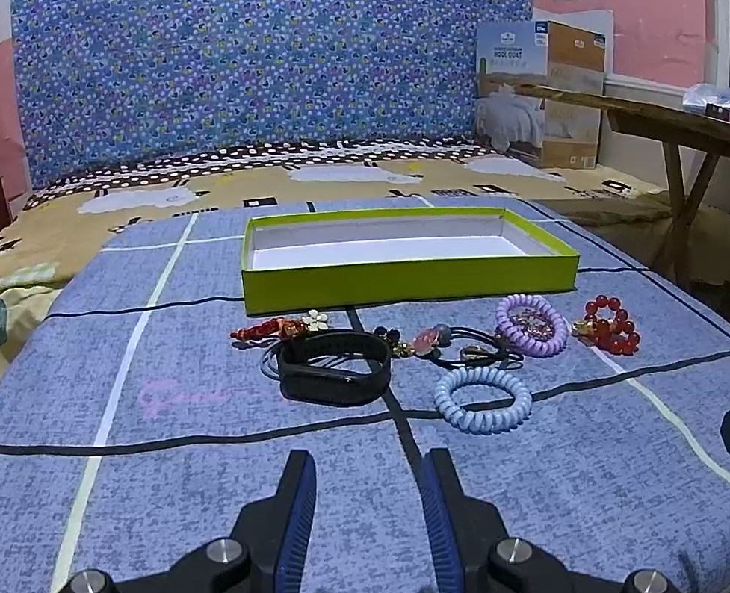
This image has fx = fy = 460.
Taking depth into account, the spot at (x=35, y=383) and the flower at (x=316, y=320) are 20 centimeters apart.
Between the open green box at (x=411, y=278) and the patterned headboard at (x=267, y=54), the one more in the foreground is the open green box.
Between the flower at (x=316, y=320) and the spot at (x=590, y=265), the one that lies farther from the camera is the spot at (x=590, y=265).
